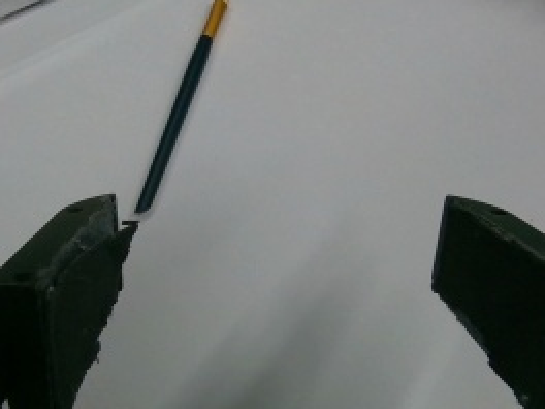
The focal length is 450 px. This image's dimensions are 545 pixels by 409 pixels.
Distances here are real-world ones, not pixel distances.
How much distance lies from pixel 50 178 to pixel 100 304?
0.11m

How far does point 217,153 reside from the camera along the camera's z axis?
0.20 m

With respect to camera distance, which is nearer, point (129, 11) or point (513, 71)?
point (129, 11)

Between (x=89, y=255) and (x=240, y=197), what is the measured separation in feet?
0.36

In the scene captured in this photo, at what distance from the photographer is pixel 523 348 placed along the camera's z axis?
0.08m

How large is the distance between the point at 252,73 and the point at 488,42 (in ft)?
0.51

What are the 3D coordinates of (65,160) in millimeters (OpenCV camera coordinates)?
(-86, -18, 180)

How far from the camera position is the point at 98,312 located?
8.1cm

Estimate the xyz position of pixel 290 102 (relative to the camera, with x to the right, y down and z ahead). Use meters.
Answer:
(0.008, -0.051, 0.222)

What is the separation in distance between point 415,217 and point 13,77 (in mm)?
194

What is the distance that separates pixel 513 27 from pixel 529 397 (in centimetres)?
28.7

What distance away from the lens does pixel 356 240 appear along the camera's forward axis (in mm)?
182

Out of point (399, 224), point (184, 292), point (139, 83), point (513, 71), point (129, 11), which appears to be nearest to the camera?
point (184, 292)

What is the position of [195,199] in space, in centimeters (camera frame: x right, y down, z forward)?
(-3.2, -0.2, 18.0)

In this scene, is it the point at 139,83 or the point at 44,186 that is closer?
the point at 44,186

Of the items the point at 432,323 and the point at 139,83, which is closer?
the point at 432,323

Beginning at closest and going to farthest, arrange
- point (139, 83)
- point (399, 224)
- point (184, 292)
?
point (184, 292)
point (399, 224)
point (139, 83)

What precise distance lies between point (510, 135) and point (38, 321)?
23.6 centimetres

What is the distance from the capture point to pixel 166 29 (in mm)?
240

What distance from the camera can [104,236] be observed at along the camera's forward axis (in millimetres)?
86

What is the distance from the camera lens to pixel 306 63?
242 mm

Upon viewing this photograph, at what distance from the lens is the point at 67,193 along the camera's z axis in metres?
0.17

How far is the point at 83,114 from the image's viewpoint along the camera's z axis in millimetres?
196
